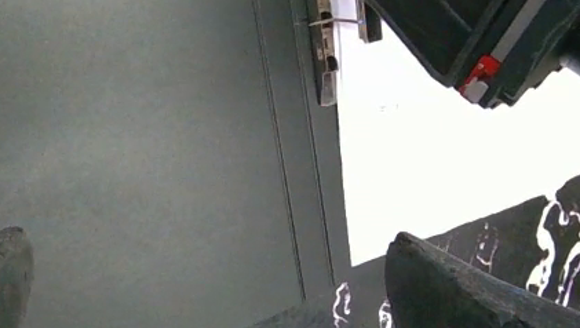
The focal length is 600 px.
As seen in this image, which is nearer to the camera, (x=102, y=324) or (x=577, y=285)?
(x=102, y=324)

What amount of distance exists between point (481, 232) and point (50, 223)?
0.275 meters

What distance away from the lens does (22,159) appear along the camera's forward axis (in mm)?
233

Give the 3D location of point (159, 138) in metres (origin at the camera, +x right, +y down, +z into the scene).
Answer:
(-0.059, -0.011, 0.264)

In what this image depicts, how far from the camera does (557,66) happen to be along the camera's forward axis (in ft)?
0.729

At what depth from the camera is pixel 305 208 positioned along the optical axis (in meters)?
0.318

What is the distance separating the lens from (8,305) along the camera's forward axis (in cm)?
12.6

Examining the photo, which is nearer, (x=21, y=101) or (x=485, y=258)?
(x=21, y=101)

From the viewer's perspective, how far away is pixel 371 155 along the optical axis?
0.333 m

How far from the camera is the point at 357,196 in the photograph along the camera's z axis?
335 mm

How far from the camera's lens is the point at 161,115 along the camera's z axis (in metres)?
0.262

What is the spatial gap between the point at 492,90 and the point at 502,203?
0.202 m

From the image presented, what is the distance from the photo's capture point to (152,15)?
0.250 m

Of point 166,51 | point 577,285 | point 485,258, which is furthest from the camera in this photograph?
point 577,285

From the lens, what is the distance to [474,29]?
21.7cm

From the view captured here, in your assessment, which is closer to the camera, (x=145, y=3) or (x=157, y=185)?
(x=145, y=3)

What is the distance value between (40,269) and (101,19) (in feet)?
0.362

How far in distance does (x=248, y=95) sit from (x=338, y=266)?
0.381 feet

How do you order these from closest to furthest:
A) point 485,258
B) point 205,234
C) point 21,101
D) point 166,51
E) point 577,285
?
point 21,101 < point 166,51 < point 205,234 < point 485,258 < point 577,285

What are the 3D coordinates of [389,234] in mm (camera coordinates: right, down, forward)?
(56, 41, 355)

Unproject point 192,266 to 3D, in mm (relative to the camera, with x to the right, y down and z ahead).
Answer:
(-48, 50, 289)

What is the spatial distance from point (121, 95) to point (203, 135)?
43 mm

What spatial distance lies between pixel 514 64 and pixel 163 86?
0.140 metres
